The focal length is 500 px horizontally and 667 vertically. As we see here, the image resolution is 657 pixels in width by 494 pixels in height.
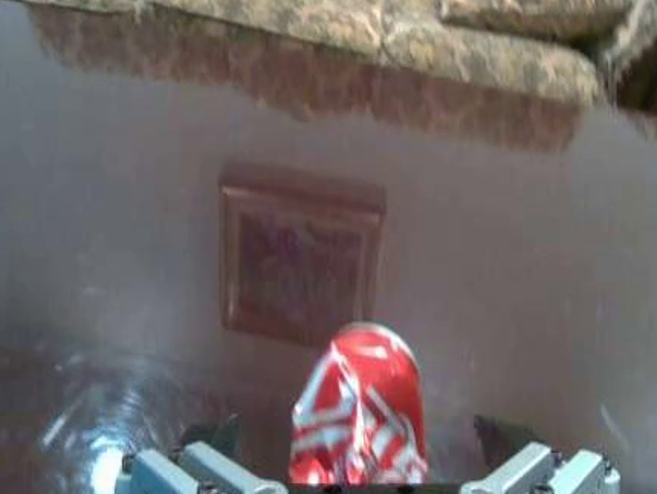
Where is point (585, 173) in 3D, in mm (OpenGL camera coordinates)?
(314, 67, -603)

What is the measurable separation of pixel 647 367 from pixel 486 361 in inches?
5.00

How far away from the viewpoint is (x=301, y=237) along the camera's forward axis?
1.418ft

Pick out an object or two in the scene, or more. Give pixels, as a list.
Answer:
- red can [358, 403]

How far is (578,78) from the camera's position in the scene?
1111mm

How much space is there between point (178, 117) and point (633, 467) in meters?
0.506

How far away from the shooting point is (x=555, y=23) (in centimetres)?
118.0

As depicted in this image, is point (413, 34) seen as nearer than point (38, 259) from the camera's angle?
No

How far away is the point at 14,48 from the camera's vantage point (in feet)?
2.237

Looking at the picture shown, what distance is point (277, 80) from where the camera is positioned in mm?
712

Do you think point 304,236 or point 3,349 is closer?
point 3,349

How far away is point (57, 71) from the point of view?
640 mm

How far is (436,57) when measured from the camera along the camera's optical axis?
1.119m

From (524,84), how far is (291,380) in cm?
96.3

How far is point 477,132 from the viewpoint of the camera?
2.157ft

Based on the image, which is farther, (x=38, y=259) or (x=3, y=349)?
(x=38, y=259)

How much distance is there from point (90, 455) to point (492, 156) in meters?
0.501

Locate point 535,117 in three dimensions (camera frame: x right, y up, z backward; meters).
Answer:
(0.301, 0.141, -0.721)
